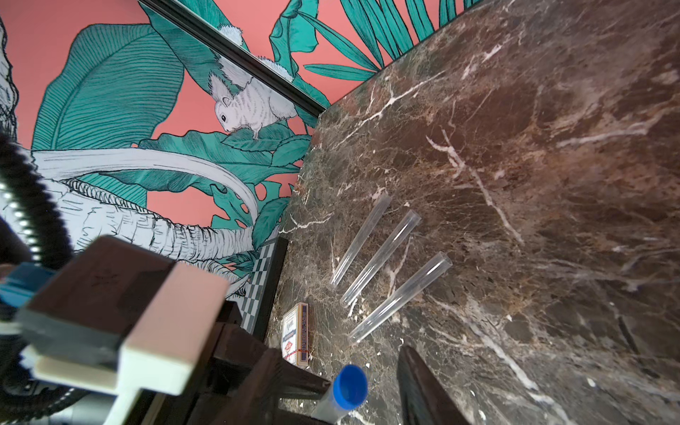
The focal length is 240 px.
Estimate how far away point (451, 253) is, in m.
0.221
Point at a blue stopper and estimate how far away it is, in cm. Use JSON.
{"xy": [350, 384], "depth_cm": 9.5}
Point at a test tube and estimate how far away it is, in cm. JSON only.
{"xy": [440, 263], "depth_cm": 21.6}
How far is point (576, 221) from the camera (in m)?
0.156
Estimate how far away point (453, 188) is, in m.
0.242
